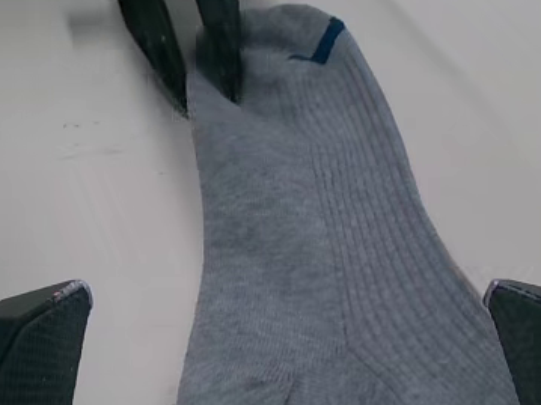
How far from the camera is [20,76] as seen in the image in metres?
0.26

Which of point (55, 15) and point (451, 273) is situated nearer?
point (451, 273)

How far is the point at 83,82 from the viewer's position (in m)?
0.26

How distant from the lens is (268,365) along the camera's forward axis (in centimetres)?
17.3

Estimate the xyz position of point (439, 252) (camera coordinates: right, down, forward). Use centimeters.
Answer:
(5.6, 1.7, 19.8)

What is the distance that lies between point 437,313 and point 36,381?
13.8cm

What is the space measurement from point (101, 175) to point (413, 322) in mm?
126

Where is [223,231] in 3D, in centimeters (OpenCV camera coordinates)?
(-1.6, 1.0, 20.4)

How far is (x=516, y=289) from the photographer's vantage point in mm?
97

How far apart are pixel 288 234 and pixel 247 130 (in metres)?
0.05

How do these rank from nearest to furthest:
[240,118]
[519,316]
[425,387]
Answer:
[519,316] → [425,387] → [240,118]

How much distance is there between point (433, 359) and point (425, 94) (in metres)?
0.13

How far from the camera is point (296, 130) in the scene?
239 millimetres

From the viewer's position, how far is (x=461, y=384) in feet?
0.56

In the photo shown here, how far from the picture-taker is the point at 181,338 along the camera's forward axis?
183 millimetres

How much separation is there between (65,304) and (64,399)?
1.4cm

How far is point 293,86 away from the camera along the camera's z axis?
25.4 cm

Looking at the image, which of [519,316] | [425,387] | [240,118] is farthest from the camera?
[240,118]

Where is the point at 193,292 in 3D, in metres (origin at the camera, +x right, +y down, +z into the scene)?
(-0.025, 0.030, 0.194)

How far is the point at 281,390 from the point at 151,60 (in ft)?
0.48

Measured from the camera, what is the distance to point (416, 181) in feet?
0.76

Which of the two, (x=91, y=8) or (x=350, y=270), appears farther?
(x=91, y=8)
